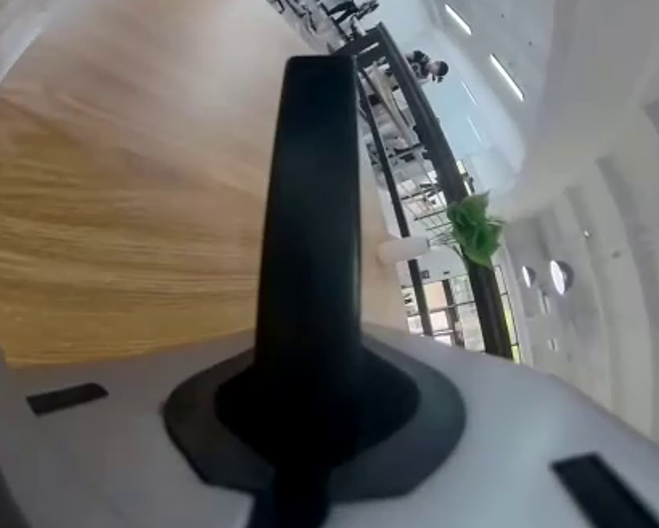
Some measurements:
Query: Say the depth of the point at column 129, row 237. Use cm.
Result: 15.9
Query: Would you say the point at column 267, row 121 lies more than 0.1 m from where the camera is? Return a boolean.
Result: True
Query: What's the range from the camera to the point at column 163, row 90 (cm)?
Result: 18.2
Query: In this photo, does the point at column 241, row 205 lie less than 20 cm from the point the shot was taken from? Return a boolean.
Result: False
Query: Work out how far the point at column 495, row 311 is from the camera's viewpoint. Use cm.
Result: 69.2
